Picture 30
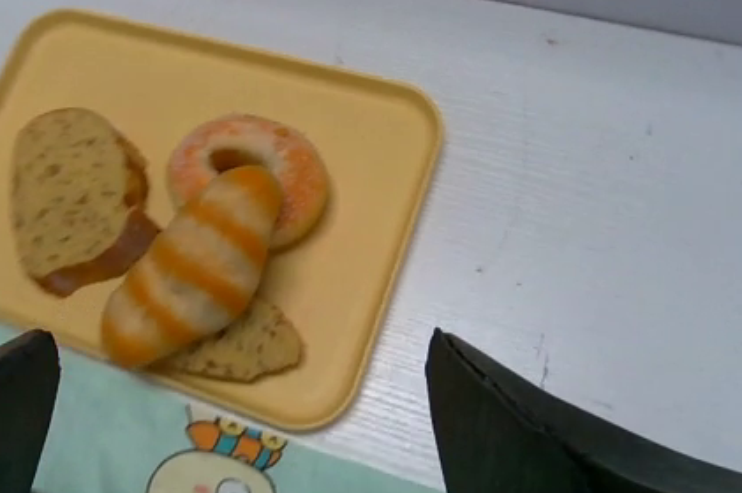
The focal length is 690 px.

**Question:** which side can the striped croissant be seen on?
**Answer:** left

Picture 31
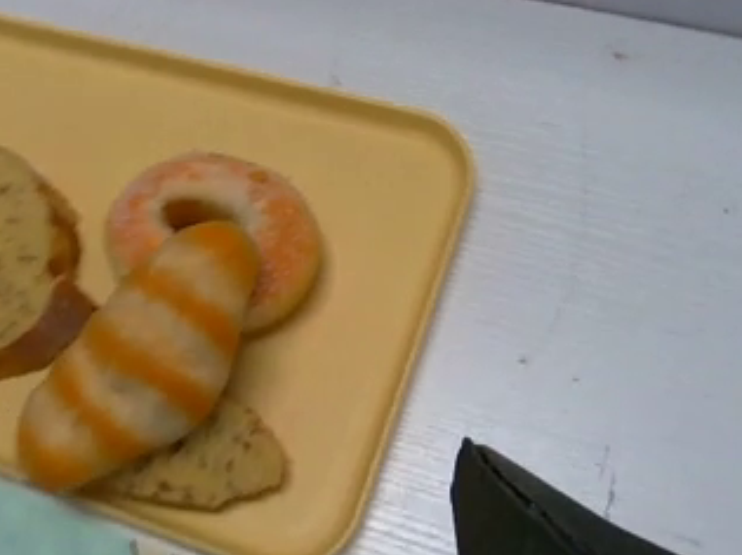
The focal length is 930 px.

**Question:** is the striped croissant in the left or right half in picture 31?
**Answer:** left

